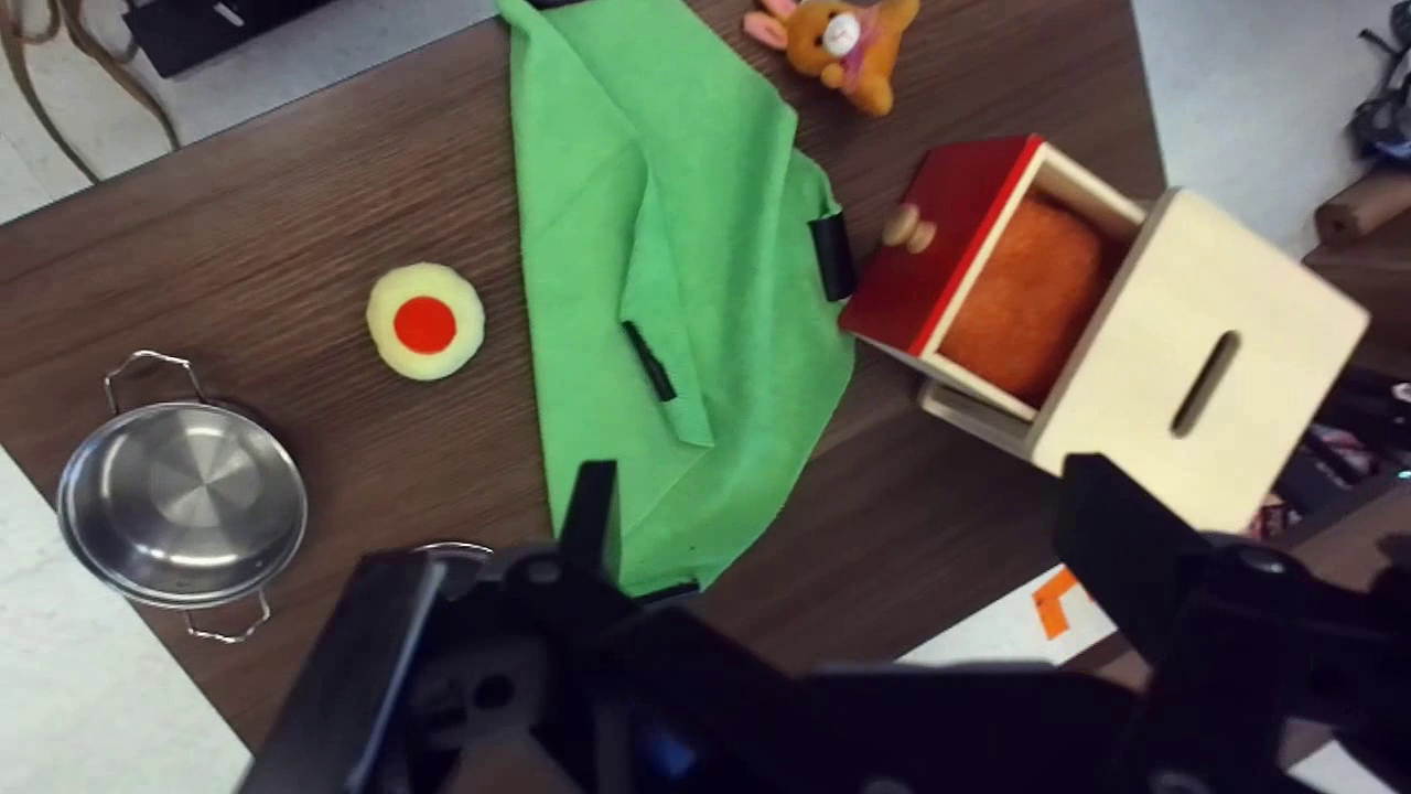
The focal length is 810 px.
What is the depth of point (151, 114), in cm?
92.2
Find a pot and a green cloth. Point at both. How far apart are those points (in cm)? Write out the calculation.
Pot: at (183, 504), depth ~ 39.3 cm
Green cloth: at (706, 276), depth ~ 42.0 cm
Gap in the image plane ~ 27.8 cm
Depth gap = 42.0 - 39.3 = 2.7 cm
Distance = sqrt(gap in the image plane**2 + depth gap**2) = sqrt(27.8**2 + 2.7**2) = 27.9 cm
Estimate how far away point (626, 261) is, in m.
0.406
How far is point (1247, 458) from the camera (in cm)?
41.6
